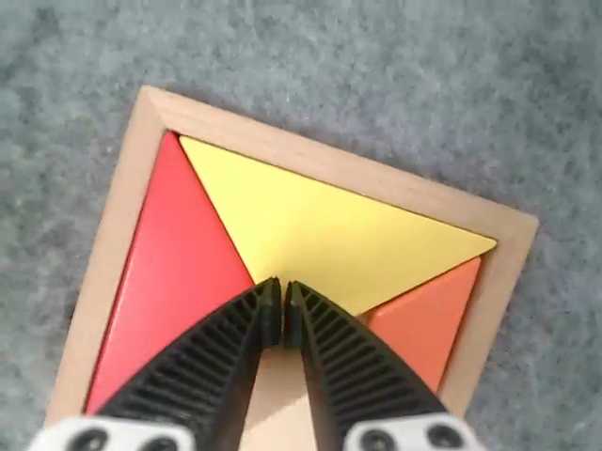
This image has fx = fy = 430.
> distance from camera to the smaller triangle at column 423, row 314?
13.4 centimeters.
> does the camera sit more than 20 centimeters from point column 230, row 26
Nope.
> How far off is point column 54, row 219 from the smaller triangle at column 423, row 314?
12.1 centimeters.
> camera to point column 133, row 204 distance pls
13.0 centimeters.
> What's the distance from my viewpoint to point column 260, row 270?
13.2 centimeters.
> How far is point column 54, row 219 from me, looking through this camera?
13.7 centimeters.
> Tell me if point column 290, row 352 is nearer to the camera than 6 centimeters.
Nope.
